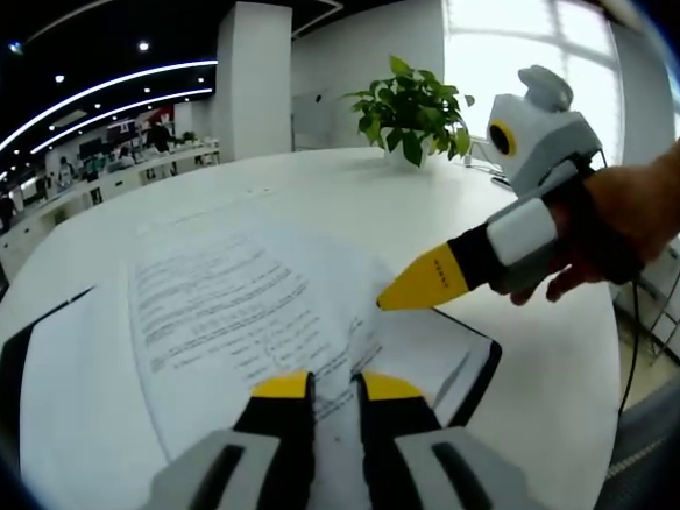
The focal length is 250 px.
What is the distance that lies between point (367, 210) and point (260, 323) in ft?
0.847

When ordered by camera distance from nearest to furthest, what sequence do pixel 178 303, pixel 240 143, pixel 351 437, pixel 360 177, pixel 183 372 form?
pixel 351 437 < pixel 183 372 < pixel 178 303 < pixel 360 177 < pixel 240 143

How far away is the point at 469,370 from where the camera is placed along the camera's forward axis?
0.386ft

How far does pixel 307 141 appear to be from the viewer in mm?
3297

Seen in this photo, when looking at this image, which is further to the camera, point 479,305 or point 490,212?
point 490,212

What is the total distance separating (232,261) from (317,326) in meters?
0.118

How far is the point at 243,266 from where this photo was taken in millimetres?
211

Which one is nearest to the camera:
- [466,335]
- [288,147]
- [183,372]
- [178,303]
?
[183,372]

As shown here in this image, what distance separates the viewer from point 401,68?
0.618 metres

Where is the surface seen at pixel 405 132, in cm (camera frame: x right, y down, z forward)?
(18.1, -33.9, 59.8)

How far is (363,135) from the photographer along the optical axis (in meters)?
2.689

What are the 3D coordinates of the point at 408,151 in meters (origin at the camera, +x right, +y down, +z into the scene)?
(0.186, -0.283, 0.612)

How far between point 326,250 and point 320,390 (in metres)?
0.149

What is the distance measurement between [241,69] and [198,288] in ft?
9.322

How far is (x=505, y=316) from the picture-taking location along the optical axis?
0.167 metres

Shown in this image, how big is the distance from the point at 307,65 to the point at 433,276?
4008 mm

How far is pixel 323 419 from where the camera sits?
0.312 feet

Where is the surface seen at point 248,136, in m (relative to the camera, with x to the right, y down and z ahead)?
(-1.013, -1.328, 2.379)

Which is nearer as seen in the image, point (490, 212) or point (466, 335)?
point (466, 335)

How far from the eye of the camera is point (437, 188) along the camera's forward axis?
51.9 cm

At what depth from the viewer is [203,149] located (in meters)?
2.032

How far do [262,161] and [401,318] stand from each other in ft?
2.808

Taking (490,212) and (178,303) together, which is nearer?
(178,303)
